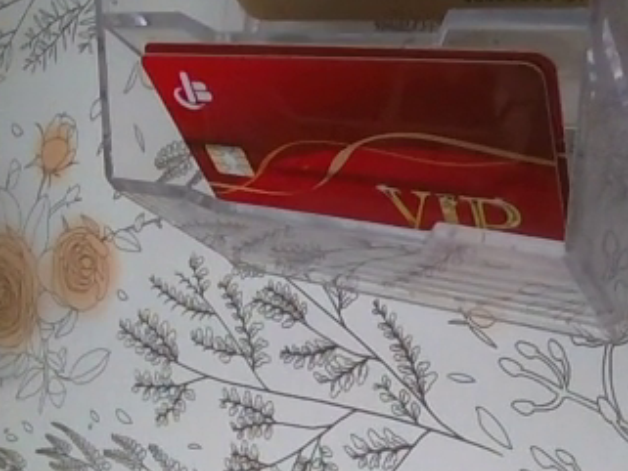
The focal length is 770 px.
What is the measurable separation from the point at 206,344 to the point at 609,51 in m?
0.137

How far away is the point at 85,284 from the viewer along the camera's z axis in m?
0.242

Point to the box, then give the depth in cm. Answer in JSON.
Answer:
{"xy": [627, 73], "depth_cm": 12.2}

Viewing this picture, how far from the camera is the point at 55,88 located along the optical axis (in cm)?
25.0

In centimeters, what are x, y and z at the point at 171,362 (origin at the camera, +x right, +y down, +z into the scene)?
(-4.1, 3.7, 22.1)

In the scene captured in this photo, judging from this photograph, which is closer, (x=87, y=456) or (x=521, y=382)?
(x=521, y=382)

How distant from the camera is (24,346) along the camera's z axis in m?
0.259

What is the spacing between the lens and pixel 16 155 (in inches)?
10.29

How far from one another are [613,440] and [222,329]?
10.6 centimetres

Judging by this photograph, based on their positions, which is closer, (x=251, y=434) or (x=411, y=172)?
(x=411, y=172)

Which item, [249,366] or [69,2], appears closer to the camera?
[249,366]

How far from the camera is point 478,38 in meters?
0.117

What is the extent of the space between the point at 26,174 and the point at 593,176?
198 millimetres

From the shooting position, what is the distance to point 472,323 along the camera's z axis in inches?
6.63

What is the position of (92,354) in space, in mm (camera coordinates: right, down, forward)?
(-68, 37, 240)

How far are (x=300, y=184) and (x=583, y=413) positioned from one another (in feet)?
0.251

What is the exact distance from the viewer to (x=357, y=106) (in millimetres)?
139

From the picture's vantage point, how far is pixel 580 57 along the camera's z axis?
4.43 inches
